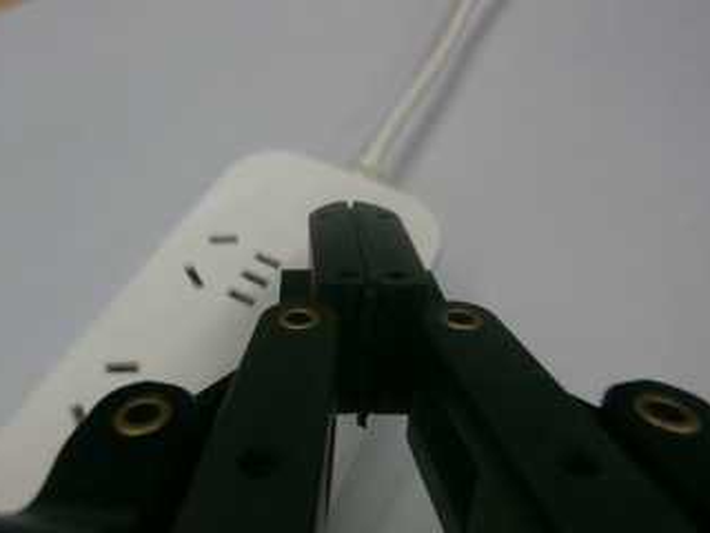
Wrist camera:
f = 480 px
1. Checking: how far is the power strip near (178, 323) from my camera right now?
11.2 centimetres
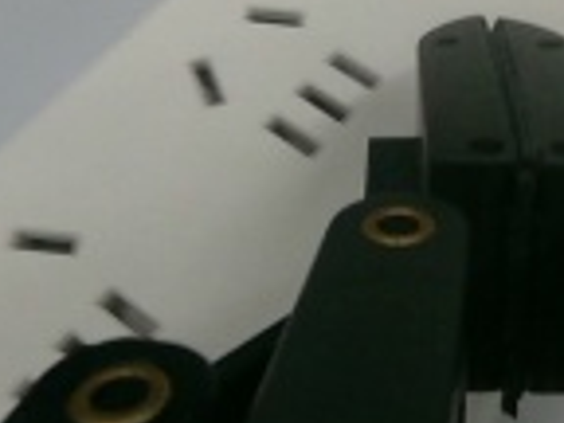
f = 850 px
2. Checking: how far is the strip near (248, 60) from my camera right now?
11.7 centimetres
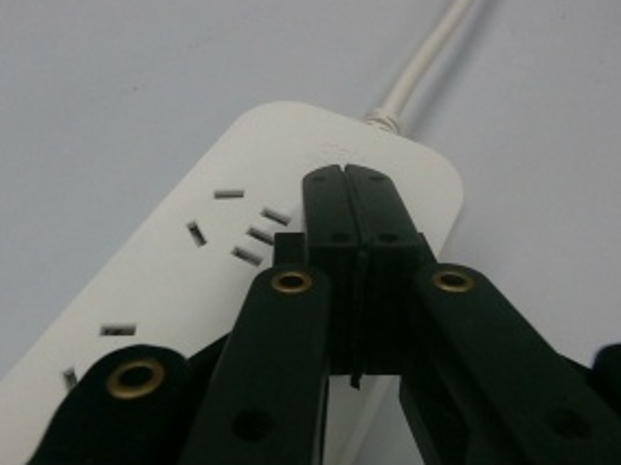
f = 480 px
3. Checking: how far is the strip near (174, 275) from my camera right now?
10.9 centimetres
